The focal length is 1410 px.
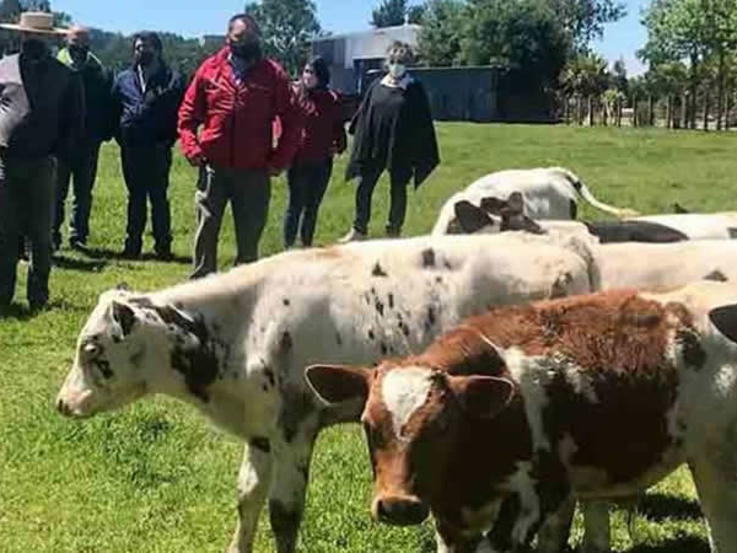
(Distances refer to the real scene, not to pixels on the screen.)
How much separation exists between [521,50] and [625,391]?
7195 centimetres

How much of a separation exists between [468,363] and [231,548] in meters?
2.06

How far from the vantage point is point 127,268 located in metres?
15.1

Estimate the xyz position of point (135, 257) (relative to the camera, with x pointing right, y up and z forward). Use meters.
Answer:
(-2.65, 0.22, 16.00)

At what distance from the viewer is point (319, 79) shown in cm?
1597

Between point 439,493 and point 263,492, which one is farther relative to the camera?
point 263,492

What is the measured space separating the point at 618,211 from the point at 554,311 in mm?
6172

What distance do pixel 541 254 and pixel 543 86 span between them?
68436 mm

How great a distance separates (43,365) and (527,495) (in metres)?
6.16

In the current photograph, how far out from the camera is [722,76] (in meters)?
65.1

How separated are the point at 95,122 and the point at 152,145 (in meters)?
0.81

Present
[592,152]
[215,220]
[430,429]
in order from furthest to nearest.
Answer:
[592,152] → [215,220] → [430,429]

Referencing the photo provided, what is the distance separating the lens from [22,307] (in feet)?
41.1

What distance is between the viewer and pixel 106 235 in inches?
699

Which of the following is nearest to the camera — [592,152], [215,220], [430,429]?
[430,429]

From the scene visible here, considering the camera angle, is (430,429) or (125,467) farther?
(125,467)

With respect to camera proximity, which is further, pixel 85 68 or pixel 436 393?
pixel 85 68

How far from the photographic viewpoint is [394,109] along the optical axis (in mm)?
15158

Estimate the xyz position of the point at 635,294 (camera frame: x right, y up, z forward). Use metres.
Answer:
(1.10, -0.07, 5.79)

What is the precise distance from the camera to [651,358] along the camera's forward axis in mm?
5494

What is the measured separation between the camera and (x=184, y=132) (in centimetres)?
1130

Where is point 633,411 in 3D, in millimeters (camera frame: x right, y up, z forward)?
(1031, -524, 5478)

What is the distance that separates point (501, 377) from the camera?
5.30 metres
